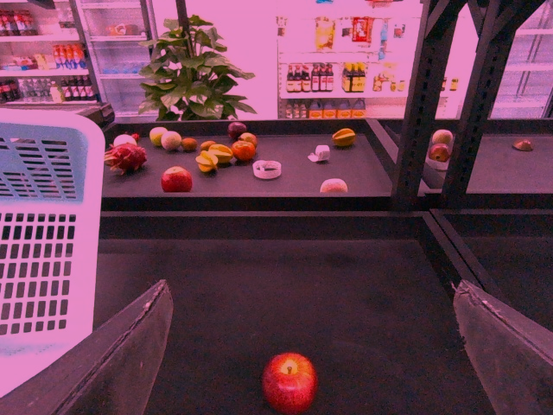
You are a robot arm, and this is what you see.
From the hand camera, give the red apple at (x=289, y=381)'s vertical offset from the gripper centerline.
14.0 inches down

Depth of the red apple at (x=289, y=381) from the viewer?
18.0 inches

